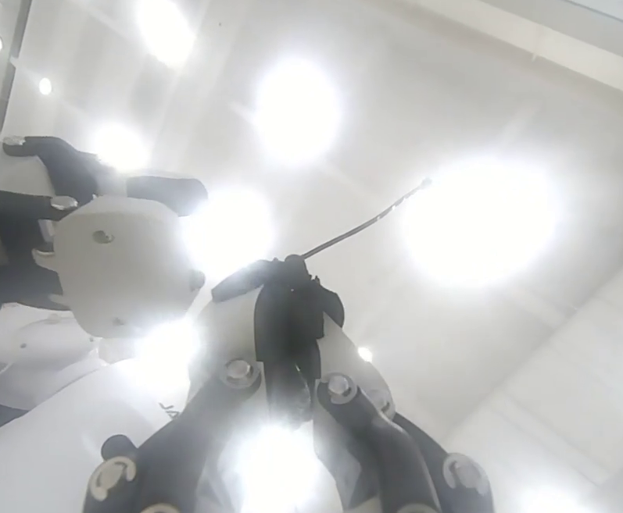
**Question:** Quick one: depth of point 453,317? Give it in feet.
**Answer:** roughly 17.2 ft

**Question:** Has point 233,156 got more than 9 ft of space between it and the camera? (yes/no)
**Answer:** yes

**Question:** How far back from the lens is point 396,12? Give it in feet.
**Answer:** roughly 16.7 ft

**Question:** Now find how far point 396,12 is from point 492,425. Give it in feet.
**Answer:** roughly 19.8 ft

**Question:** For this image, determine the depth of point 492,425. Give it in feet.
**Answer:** roughly 17.0 ft

